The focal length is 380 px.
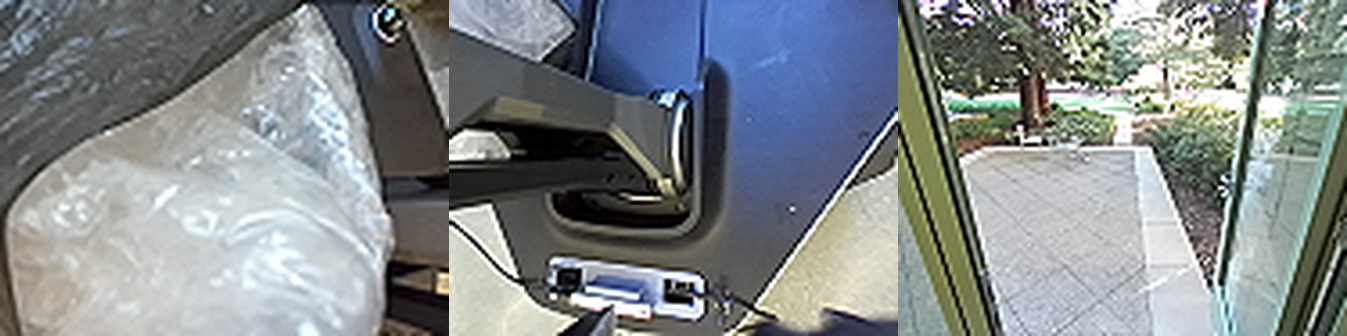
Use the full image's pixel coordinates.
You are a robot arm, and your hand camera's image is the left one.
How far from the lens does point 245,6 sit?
0.174m

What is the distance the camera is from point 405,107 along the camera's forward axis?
1.851ft

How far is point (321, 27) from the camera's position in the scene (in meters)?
0.173

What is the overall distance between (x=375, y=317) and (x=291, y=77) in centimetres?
9.9

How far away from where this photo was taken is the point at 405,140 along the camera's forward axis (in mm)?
558

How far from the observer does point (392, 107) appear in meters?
0.555

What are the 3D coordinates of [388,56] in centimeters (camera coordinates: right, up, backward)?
(24.3, 16.5, -56.5)

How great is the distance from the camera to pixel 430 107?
0.590 meters

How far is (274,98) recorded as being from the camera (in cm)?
15.9

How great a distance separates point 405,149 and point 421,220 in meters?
0.442

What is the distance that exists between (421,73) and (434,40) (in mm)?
564

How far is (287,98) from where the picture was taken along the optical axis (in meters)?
0.159

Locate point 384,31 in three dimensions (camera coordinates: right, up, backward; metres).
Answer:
(0.237, 0.203, -0.566)
